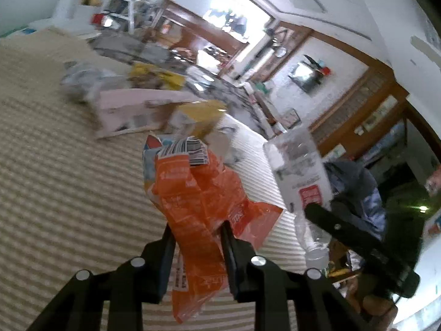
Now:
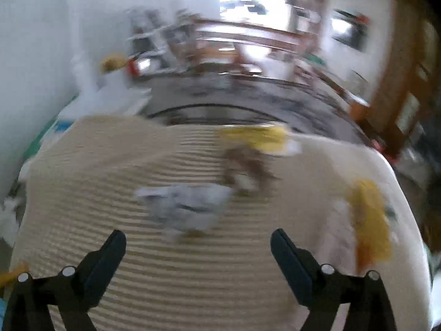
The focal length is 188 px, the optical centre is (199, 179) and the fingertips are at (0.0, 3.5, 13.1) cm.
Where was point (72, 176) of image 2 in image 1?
[22, 51]
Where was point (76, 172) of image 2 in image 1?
[25, 50]
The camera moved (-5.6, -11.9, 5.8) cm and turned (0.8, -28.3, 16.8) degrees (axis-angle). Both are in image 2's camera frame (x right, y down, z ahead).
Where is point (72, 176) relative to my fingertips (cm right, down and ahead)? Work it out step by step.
Match in image 1: (22, 51)
Lens distortion: too large to triangulate
Depth by eye: about 22.0 cm
Right of the camera: about -17.7 cm
Down from the camera: about -0.4 cm
From the fingertips = (right, down, depth) - fingertips = (-17.7, -0.4, 22.0) - (0.0, 3.5, 13.1) = (-17.7, -3.9, 8.9) cm
Between the fingers? no
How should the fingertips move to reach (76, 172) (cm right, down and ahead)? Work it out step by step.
Match in image 1: (25, 50)
Lens distortion: too large to triangulate
Depth by eye: about 22.1 cm
Right of the camera: about -17.1 cm
Down from the camera: about -0.9 cm
From the fingertips = (right, down, depth) - fingertips = (-17.1, -0.9, 22.1) - (0.0, 3.5, 13.1) = (-17.1, -4.4, 9.0) cm
Between the fingers? no
